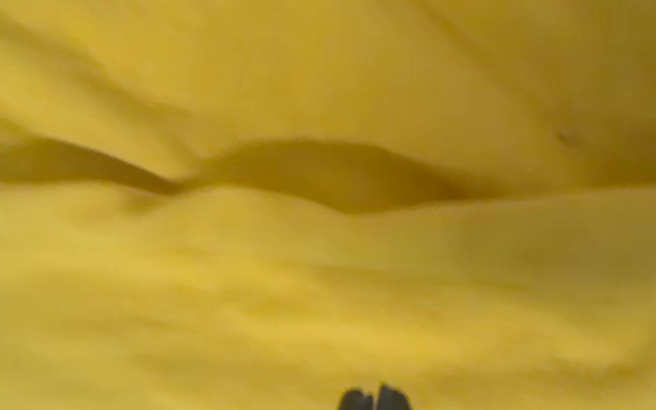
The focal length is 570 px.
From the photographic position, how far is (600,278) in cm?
14.1

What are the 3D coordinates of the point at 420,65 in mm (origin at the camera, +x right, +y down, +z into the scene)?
(23, -33, 140)

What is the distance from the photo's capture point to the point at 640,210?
138mm

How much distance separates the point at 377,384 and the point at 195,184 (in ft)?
0.213

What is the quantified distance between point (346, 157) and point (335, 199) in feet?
0.034

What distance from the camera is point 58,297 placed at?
15.8cm

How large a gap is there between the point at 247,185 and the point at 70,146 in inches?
1.79

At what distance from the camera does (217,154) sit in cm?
14.7

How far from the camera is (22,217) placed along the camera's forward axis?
15.5 centimetres

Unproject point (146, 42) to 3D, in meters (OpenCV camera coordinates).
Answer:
(-0.045, -0.039, 0.143)

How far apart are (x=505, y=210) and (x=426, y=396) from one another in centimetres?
4.7

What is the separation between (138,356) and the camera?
159 mm

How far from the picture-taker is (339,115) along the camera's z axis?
14.4 centimetres

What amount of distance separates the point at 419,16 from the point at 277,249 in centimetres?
6.4

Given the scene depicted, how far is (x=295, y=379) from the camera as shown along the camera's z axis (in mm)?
155

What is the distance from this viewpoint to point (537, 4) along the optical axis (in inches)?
5.37

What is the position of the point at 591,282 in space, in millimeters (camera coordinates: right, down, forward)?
(64, 17, 141)
